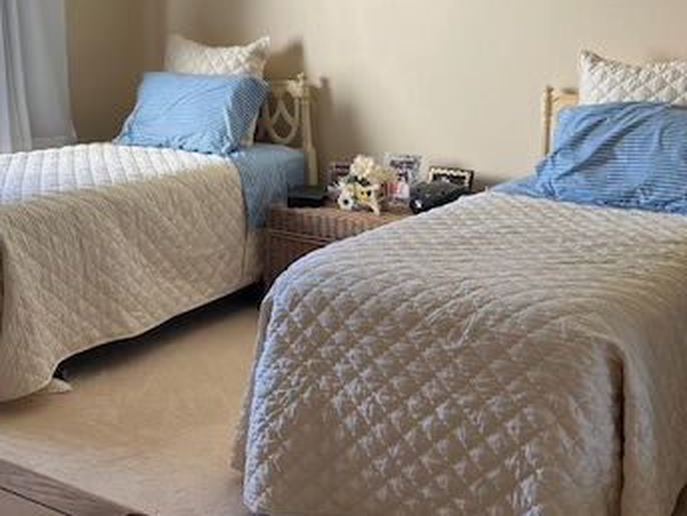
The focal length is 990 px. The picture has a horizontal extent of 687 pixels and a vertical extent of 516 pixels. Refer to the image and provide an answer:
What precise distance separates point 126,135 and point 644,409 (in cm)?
287

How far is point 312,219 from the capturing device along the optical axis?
3875mm

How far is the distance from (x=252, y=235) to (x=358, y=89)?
81cm

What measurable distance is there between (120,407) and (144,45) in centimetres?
235

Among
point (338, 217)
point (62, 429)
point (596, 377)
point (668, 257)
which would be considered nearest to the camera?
point (596, 377)

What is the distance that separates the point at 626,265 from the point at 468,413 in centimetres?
62

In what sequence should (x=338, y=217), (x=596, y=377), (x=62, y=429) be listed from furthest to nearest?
(x=338, y=217)
(x=62, y=429)
(x=596, y=377)

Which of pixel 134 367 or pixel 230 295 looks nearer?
pixel 134 367

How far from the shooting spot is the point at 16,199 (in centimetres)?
320

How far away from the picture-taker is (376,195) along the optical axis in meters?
3.90

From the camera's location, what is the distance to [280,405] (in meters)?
2.40

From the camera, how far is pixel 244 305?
4222 millimetres

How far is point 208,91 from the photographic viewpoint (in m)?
4.20

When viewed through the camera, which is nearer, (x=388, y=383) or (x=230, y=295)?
(x=388, y=383)

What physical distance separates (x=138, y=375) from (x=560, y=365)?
181cm

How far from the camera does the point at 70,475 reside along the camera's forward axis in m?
2.73

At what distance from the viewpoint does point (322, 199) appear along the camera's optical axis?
13.2 ft

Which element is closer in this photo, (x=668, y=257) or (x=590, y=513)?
(x=590, y=513)

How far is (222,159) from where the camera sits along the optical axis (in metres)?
4.00

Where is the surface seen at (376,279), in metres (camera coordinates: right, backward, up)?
(0.08, -2.35, -0.05)

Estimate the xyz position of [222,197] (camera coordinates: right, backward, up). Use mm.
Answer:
(-473, -3869, 240)

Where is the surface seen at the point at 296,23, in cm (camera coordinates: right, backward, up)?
(-21, -439, 106)

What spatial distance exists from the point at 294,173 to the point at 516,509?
7.88 ft
